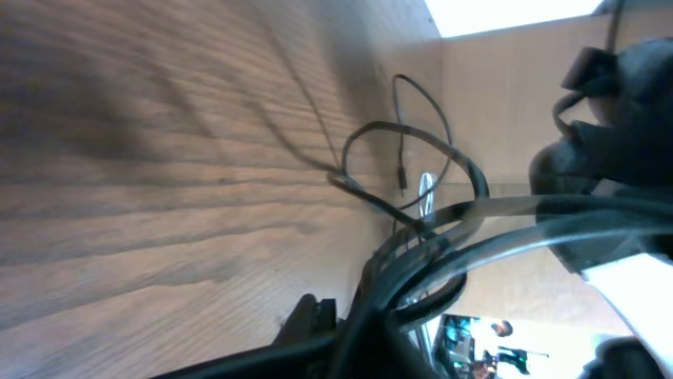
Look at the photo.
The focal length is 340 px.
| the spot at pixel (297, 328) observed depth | 7.2cm. |
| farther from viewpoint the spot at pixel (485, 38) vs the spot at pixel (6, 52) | The spot at pixel (485, 38). |
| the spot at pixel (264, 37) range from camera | 20.1cm. |
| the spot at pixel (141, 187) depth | 12.8cm. |
